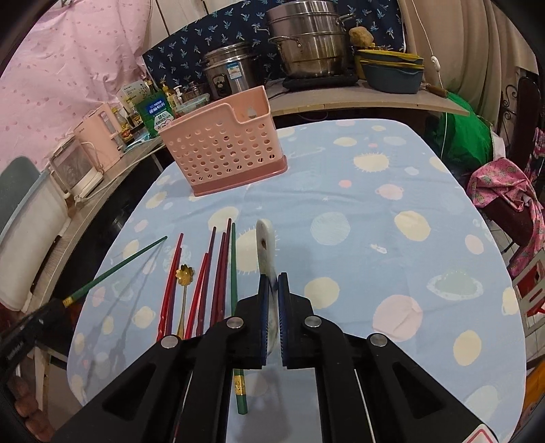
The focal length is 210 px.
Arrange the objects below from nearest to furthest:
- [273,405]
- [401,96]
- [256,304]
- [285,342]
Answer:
[285,342], [256,304], [273,405], [401,96]

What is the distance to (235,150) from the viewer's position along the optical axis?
1.044 ft

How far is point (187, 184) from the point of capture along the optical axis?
1.433 feet

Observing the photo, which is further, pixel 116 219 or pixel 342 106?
pixel 116 219

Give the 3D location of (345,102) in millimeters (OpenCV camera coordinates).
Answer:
(195, -343, 476)

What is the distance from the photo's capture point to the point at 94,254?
22.79 inches

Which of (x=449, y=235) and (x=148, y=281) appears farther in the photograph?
(x=148, y=281)

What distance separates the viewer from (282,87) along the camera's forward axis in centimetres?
76.6

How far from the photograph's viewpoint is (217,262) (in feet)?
0.839

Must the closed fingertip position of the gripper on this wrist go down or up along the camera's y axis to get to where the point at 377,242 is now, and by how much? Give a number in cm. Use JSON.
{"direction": "up", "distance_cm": 2.2}

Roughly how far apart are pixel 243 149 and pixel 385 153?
0.806ft

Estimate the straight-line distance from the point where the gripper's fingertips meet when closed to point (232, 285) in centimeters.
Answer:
11.3

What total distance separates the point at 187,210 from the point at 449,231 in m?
0.408

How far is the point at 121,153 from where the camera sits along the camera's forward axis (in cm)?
64.8

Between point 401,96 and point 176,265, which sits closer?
point 176,265

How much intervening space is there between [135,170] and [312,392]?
81.0cm

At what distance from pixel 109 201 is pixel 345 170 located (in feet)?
2.364

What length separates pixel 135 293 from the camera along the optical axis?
0.260 metres

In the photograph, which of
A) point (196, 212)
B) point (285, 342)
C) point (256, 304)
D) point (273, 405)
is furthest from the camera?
point (196, 212)

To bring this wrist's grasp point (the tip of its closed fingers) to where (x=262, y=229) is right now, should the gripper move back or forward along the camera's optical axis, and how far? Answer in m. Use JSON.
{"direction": "back", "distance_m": 0.021}

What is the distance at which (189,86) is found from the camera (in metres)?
0.894

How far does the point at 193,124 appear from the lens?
279mm

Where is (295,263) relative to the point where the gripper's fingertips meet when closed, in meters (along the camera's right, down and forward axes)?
(0.022, 0.001, 0.097)

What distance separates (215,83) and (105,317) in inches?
35.43

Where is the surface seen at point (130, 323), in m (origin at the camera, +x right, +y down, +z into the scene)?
(-0.202, 0.133, 0.225)

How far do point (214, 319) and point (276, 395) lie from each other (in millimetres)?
102

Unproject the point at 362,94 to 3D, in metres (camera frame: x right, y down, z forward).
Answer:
(0.277, -0.419, 0.517)
